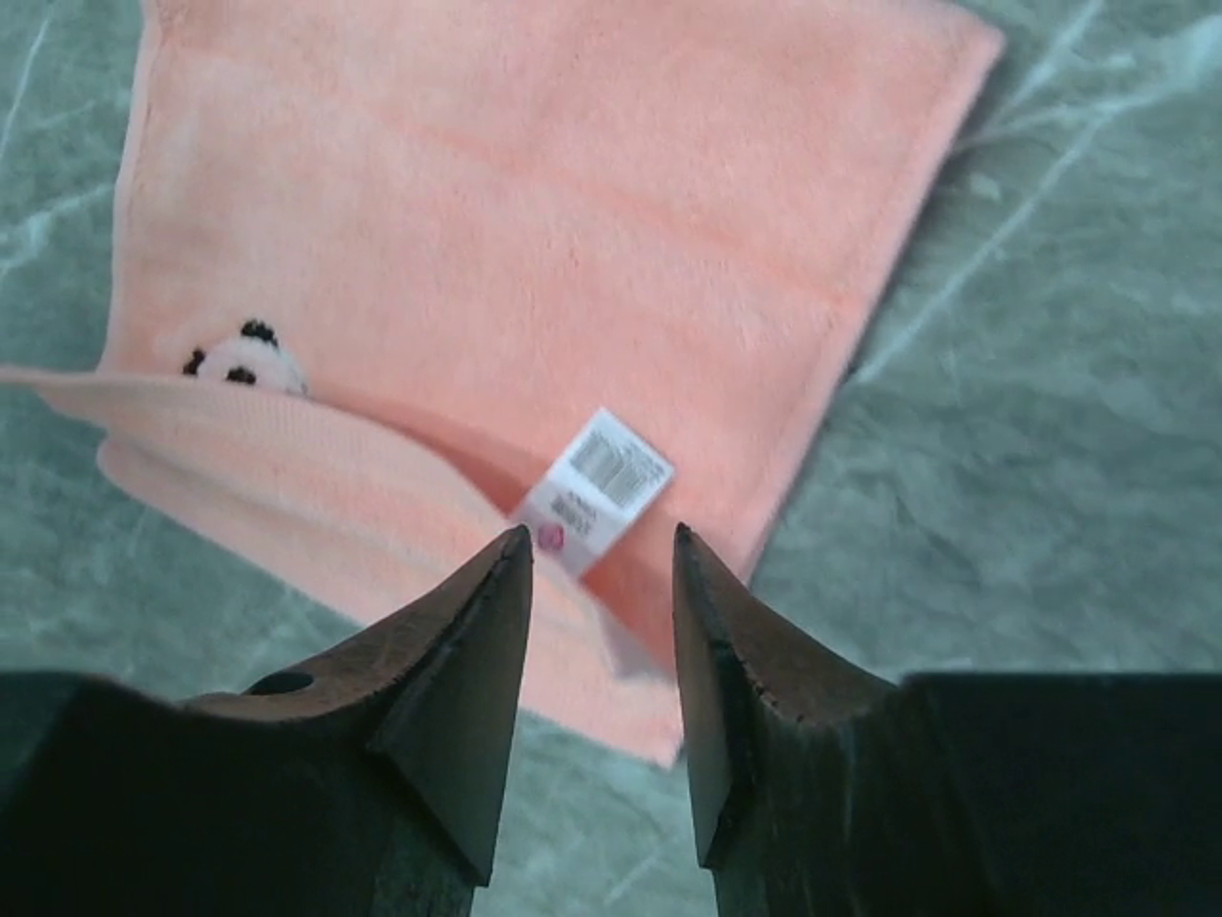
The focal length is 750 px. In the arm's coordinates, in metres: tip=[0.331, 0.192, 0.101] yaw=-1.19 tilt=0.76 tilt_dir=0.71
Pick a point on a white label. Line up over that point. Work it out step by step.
White label: at (608, 476)
Where the gripper would land: (690, 472)
Gap right in the image ~ -0.025 m
Gap up in the image ~ -0.003 m
Image right, in the arm's axes = (cos(yaw), sin(yaw)) = (cos(-1.19), sin(-1.19)) = (0.372, -0.928)
Image up, in the arm's axes = (-sin(yaw), cos(yaw)) = (0.928, 0.372)
Move = gap right * image right + gap up * image up = -0.025 * (0.372, -0.928) + (-0.003) * (0.928, 0.372) = (-0.012, 0.022) m
Target = tip + move = (0.331, 0.192) + (-0.012, 0.022) = (0.319, 0.214) m
Distance to move = sqrt((-0.012)**2 + 0.022**2) = 0.025 m
Lined up to begin with (within 0.02 m)? 0.025 >= 0.02, so no
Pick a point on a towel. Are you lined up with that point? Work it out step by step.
Towel: at (426, 230)
Where the gripper would land: (690, 472)
Gap right in the image ~ -0.087 m
Gap up in the image ~ 0.074 m
Image right, in the arm's axes = (cos(yaw), sin(yaw)) = (cos(-1.19), sin(-1.19)) = (0.372, -0.928)
Image up, in the arm's axes = (-sin(yaw), cos(yaw)) = (0.928, 0.372)
Move = gap right * image right + gap up * image up = -0.087 * (0.372, -0.928) + 0.074 * (0.928, 0.372) = (0.036, 0.108) m
Target = tip + move = (0.331, 0.192) + (0.036, 0.108) = (0.367, 0.300) m
Distance to move = sqrt(0.036**2 + 0.108**2) = 0.114 m
Lined up (within 0.02 m)? 0.114 >= 0.02, so no
